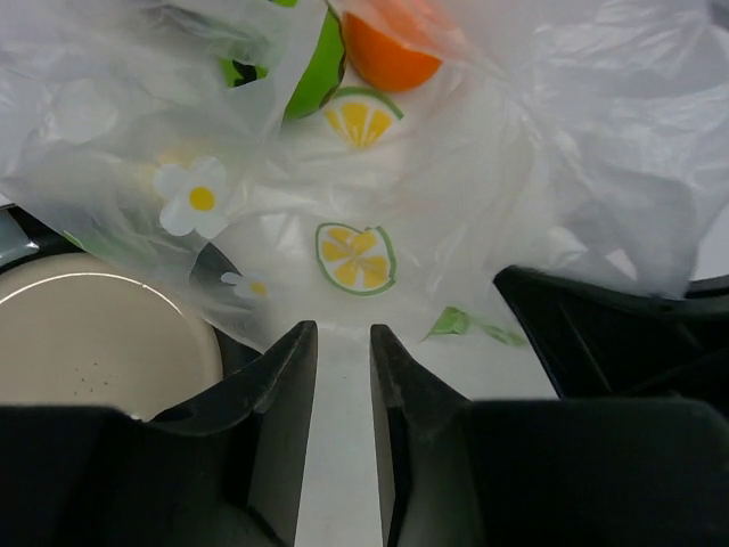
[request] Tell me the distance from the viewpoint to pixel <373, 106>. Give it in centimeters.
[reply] 33.2 cm
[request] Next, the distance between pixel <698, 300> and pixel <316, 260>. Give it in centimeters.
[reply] 22.6 cm
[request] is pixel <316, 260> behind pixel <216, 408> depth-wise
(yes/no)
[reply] yes
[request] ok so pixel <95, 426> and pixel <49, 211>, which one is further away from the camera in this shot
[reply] pixel <49, 211>
